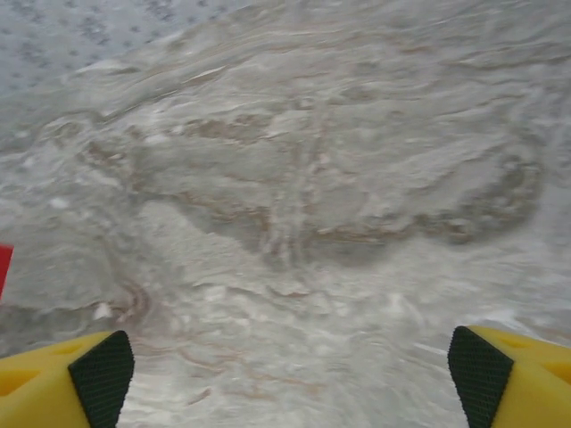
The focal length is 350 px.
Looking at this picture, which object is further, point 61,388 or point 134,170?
point 134,170

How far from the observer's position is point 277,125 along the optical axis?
40.7 centimetres

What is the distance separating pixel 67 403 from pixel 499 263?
1.011 ft

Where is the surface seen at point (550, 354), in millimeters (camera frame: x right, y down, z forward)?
(55, 29, 72)

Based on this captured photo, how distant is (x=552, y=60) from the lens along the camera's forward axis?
342 millimetres

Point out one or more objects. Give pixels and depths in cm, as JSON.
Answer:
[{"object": "counter", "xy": [293, 178], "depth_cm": 37.2}]

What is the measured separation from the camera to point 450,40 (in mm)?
386

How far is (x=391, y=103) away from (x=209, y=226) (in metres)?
0.237

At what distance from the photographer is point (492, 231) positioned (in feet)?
0.972

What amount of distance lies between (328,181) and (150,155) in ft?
0.782

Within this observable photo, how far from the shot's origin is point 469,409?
0.086m

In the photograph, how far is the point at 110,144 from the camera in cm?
47.5

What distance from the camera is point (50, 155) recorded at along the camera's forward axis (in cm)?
50.2

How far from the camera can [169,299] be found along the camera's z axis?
14.05 inches

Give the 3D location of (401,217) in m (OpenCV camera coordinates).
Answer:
(0.106, 0.003, 0.324)

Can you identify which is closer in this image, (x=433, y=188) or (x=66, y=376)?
(x=66, y=376)

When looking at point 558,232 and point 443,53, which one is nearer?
point 558,232

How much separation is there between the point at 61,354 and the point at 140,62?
0.550 m
